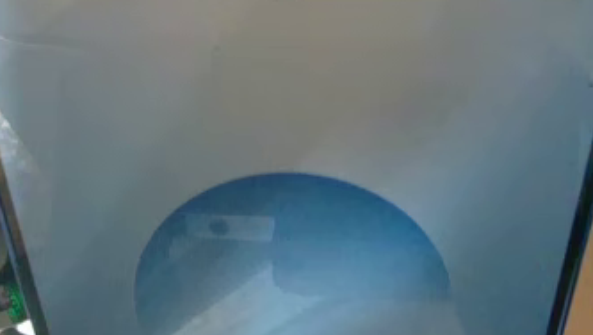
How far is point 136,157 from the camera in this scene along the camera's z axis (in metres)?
0.071

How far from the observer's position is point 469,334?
0.078 metres

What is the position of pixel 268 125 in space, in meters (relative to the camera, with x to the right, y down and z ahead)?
(-0.003, -0.005, 0.068)

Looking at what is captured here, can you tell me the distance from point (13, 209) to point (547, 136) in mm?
66

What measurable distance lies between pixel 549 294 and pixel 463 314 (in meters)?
0.011

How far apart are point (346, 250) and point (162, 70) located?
0.104 feet

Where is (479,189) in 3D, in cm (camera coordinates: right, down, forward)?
(2.2, 0.3, 7.0)

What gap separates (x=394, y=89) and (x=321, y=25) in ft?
0.036

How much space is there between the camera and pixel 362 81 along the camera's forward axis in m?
0.066

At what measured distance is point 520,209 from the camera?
71 millimetres

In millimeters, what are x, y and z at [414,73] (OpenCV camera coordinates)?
(13, -10, 65)

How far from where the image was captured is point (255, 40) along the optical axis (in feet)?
0.212

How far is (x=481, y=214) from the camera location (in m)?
0.071

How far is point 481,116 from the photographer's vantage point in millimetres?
66

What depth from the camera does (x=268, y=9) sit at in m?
0.063

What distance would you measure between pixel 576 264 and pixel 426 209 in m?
0.022

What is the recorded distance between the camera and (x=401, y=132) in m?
0.068
